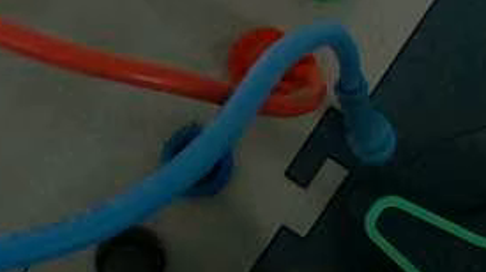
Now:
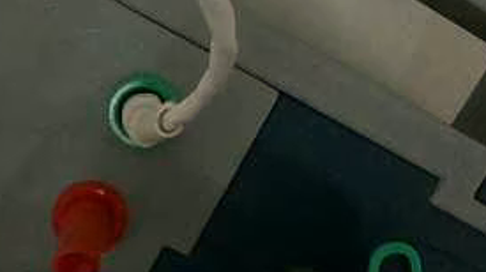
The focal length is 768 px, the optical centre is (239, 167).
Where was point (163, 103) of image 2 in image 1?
out of view
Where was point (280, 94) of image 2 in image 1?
out of view
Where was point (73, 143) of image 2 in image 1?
out of view
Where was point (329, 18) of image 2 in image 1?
out of view
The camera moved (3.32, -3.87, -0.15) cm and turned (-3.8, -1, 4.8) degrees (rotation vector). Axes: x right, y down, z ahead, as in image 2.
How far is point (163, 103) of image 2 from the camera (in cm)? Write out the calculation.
Same point in image 1: out of view, so can't triangulate
Depth ≈ 13.7 cm
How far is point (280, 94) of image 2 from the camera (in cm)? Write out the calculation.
Same point in image 1: out of view, so can't triangulate
Depth ≈ 14.5 cm
